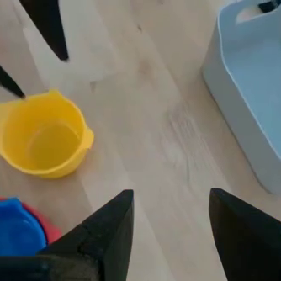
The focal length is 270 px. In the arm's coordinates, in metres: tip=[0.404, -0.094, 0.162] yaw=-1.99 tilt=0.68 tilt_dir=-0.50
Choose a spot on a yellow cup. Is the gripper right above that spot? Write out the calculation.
Yellow cup: pixel (42, 135)
Going straight down, the gripper lands at: (144, 227)
Gap right in the picture ~ -0.107 m
Gap up in the picture ~ 0.091 m
Picture right, in the arm's axes = (cos(yaw), sin(yaw)) = (cos(-1.99), sin(-1.99)) = (-0.407, -0.913)
Picture up, in the arm's axes = (-sin(yaw), cos(yaw)) = (0.913, -0.407)
Move = gap right * picture right + gap up * picture up = -0.107 * (-0.407, -0.913) + 0.091 * (0.913, -0.407) = (0.127, 0.061) m
New position = tip + move = (0.404, -0.094) + (0.127, 0.061) = (0.531, -0.033) m
Distance to move = sqrt(0.127**2 + 0.061**2) = 0.141 m
Lined up (within 0.02 m)? 0.141 >= 0.02, so no
